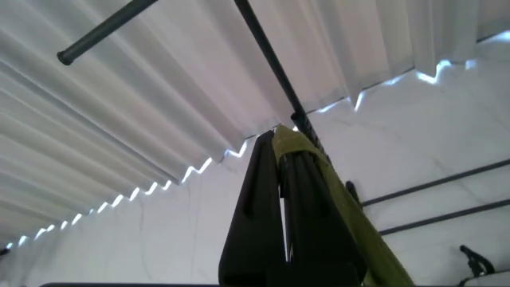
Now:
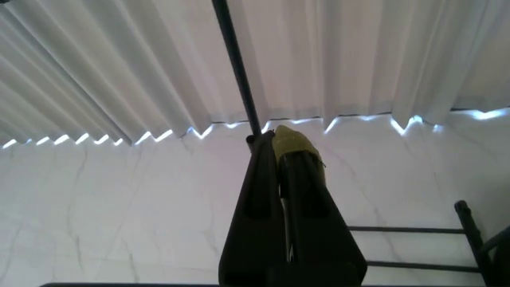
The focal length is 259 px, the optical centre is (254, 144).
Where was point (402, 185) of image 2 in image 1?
[454, 130]
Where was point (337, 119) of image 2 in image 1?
[363, 93]
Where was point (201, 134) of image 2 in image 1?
[238, 152]
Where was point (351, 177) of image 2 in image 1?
[398, 141]
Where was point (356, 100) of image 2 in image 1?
[375, 67]
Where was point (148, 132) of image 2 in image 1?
[190, 167]
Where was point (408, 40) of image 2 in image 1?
out of view
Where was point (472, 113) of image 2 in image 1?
[502, 36]
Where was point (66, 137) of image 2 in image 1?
[121, 197]
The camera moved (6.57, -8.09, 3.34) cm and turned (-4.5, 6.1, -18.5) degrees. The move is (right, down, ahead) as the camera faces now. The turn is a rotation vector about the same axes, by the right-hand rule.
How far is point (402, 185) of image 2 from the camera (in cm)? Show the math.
In image 1: (454, 130)
Lens distortion: small
With the camera's turn undone = (454, 130) rotated by (4.5, -6.1, 18.5) degrees = (411, 167)
Disparity in y = 167 - 185 = -18 px
Pixels from centre = 167 - 144 = 23 px
Depth = (focal length * move down - pixels from centre * move ahead) / disparity = (259 * (-8.09) - 23 * 3.34) / (-18) = (-2095.31 - 76.82) / (-18) = -2172.13 / (-18) = 120.7 cm
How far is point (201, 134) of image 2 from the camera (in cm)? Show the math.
In image 1: (238, 152)
Lens distortion: small
With the camera's turn undone = (238, 152) rotated by (4.5, -6.1, 18.5) degrees = (212, 122)
Disparity in y = 122 - 134 = -12 px
Pixels from centre = 122 - 144 = -22 px
Depth = (focal length * move down - pixels from centre * move ahead) / disparity = (259 * (-8.09) - (-22) * 3.34) / (-12) = (-2095.31 - (-73.48)) / (-12) = -2021.83 / (-12) = 168.5 cm
